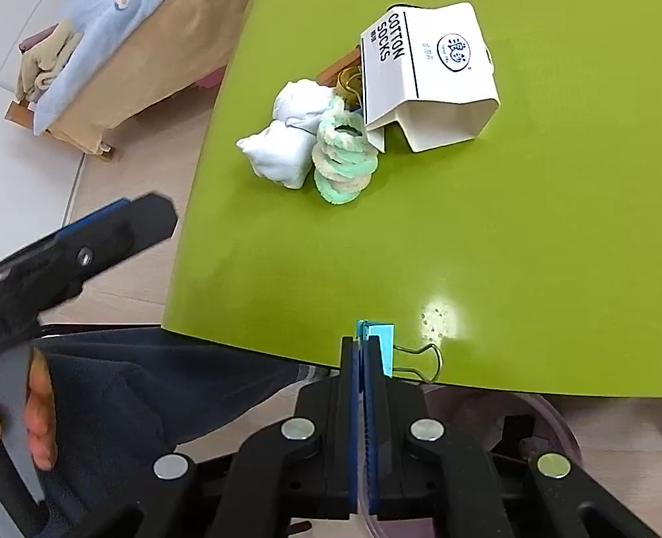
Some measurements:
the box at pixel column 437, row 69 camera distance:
157 mm.
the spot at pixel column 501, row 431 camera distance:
446 mm.
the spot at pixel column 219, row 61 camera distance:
847 mm.
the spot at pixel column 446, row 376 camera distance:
167 mm.
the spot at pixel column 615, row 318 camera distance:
129 mm.
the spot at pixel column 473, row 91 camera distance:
152 mm.
